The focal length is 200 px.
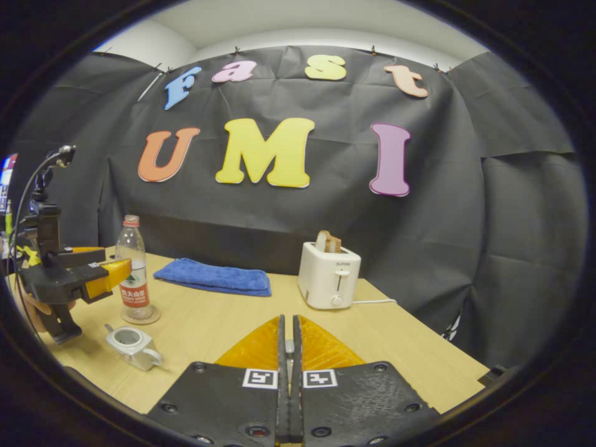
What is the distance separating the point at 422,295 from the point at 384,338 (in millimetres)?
423

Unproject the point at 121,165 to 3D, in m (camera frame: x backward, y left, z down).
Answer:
(-0.655, 0.808, -0.341)

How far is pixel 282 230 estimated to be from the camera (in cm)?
71.1

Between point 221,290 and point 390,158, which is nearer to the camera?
point 221,290

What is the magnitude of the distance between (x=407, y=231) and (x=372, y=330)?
422mm

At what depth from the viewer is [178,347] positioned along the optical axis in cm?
23.8

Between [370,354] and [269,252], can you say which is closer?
[370,354]

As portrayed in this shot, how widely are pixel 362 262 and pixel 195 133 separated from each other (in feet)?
2.933

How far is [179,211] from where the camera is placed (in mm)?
722

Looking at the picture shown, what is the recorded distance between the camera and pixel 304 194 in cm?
69.4

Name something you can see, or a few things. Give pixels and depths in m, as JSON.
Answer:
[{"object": "teapot", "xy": [133, 346], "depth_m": 0.136}, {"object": "desk", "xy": [214, 323], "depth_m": 0.355}]

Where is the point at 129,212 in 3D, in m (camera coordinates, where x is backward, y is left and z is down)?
(-0.712, 0.775, -0.082)

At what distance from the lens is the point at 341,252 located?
56.4 centimetres

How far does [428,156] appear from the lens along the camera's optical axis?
0.608 metres

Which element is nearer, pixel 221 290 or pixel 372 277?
pixel 221 290

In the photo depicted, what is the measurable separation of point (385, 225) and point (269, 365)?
2.235ft

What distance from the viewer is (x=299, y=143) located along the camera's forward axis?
2.254 ft

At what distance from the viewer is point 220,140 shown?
720 millimetres
